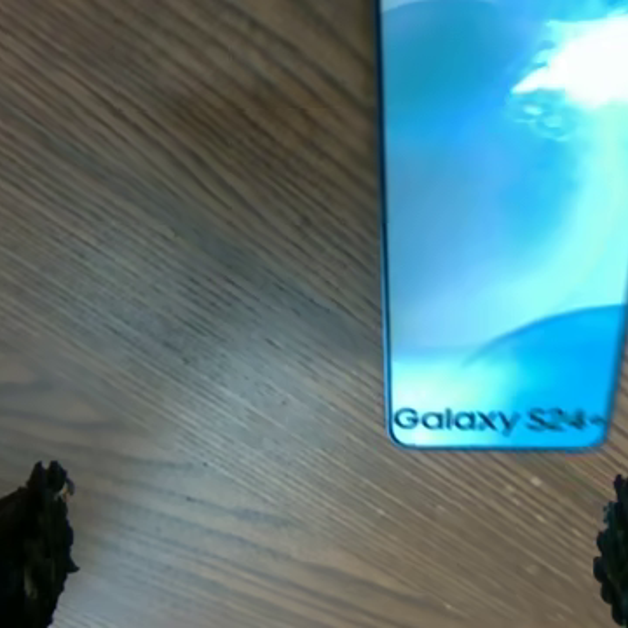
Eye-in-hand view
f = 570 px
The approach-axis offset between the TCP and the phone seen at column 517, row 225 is 0.089 m.
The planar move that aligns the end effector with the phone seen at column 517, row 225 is 0.051 m right and 0.023 m up.
